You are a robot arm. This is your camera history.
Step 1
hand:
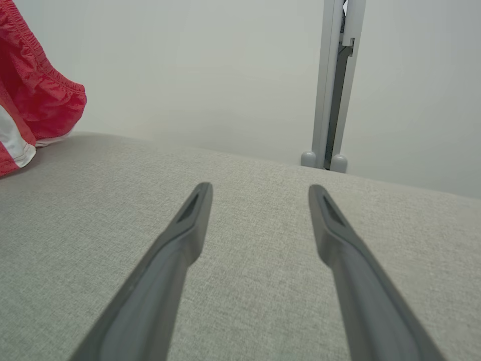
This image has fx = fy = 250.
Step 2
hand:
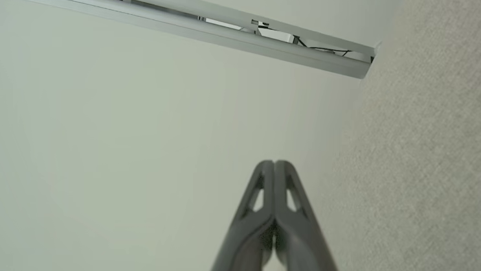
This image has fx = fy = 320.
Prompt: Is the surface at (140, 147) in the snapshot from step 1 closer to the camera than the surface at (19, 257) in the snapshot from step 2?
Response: yes

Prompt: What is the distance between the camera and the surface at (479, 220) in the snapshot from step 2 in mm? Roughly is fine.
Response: 147

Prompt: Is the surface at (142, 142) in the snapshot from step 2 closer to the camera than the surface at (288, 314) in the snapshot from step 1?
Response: no

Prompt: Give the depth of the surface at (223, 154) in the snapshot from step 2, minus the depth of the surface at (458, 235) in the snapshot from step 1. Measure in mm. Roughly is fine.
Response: 608

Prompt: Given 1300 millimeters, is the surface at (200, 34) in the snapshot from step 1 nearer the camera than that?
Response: yes

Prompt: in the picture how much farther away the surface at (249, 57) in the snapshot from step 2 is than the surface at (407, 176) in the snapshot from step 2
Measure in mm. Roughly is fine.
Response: 452

